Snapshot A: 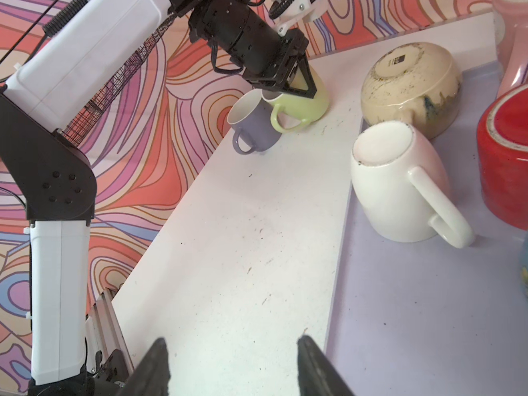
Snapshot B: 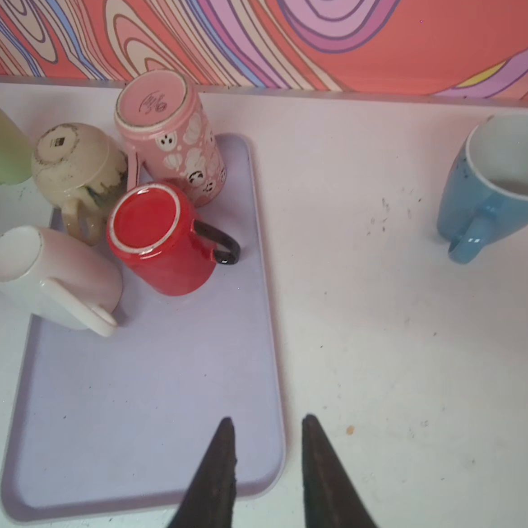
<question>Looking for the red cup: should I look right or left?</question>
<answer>Left.</answer>
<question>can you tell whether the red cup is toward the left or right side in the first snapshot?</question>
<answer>Right.</answer>
